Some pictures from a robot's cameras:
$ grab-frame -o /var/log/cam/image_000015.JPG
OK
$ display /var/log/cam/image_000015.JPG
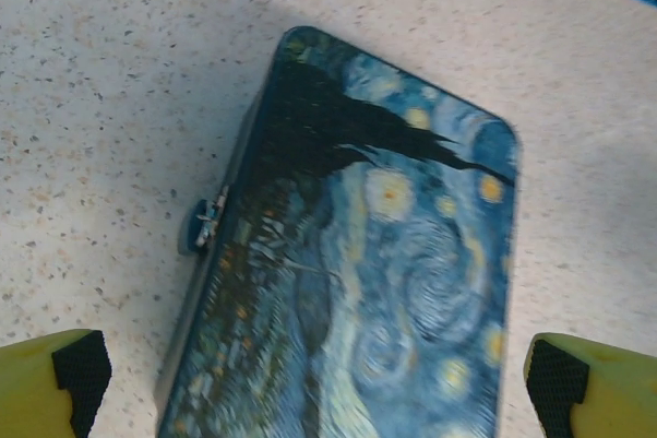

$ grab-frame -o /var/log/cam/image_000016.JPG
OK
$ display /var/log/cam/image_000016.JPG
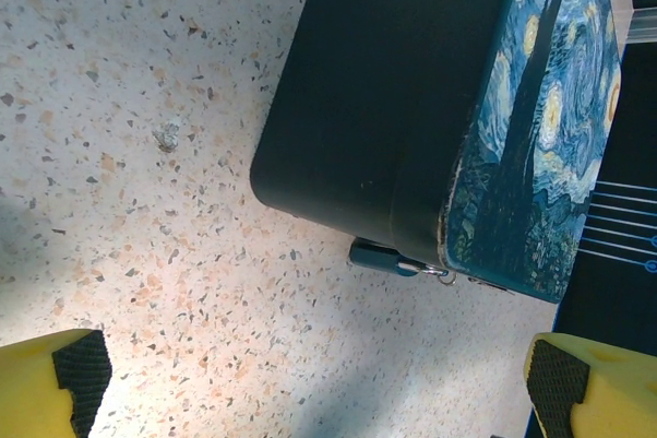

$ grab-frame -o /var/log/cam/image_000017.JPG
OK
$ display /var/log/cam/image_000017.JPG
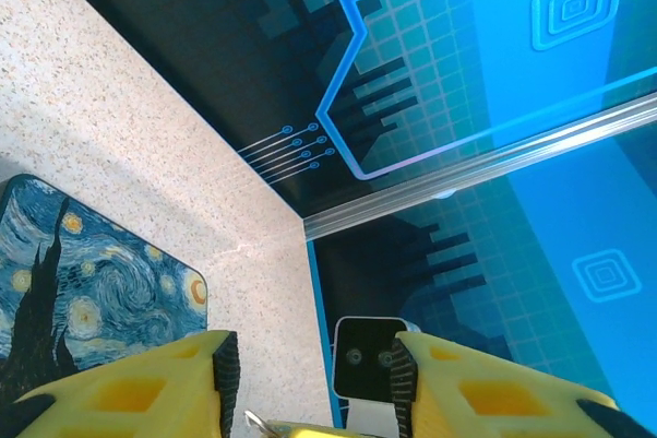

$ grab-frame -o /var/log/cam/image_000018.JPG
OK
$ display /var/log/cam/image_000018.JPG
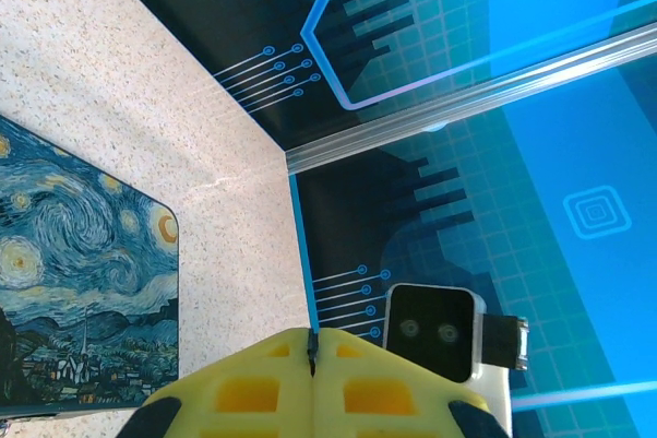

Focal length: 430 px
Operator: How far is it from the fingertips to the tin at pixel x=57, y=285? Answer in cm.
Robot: Something like 16.2 cm.
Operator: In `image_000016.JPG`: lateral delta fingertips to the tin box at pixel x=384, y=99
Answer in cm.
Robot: Roughly 1.9 cm right.
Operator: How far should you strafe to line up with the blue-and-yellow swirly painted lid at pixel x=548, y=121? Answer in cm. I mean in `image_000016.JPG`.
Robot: Close to 7.9 cm right.
